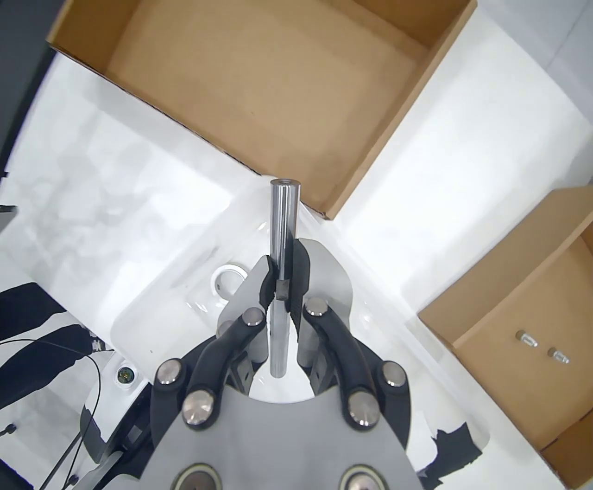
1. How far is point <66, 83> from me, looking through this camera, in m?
0.251 metres.
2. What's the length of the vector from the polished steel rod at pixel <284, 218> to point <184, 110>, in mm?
223 millimetres.
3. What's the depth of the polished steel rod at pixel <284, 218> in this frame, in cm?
11.4 centimetres.
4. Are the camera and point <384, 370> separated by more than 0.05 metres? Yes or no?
Yes.
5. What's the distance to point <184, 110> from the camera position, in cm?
24.5 centimetres.
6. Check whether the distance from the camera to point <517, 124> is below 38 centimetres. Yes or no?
Yes.
